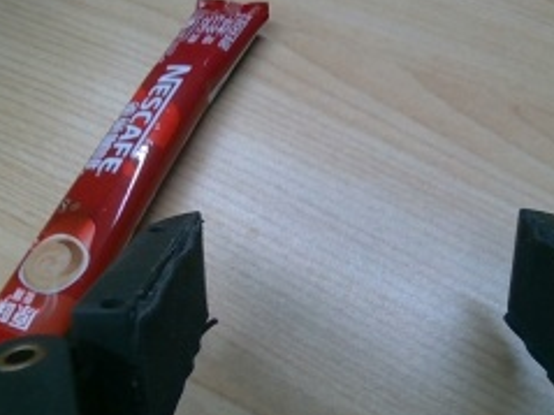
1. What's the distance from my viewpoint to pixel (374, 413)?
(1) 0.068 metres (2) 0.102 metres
(2)
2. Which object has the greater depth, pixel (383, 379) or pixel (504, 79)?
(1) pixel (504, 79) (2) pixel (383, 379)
(1)
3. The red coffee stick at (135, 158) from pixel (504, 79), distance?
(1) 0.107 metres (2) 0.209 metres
(1)
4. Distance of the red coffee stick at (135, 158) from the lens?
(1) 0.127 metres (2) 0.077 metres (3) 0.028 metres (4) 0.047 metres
(1)
